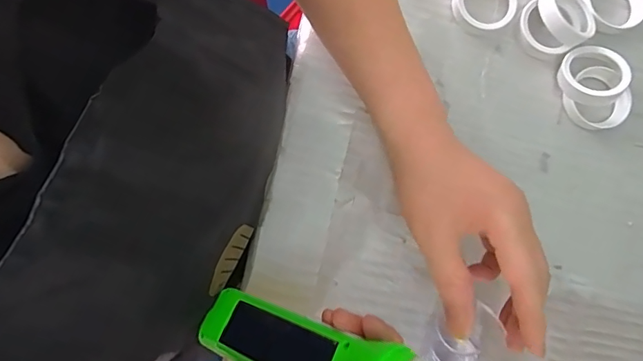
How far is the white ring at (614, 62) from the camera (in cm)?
38.2
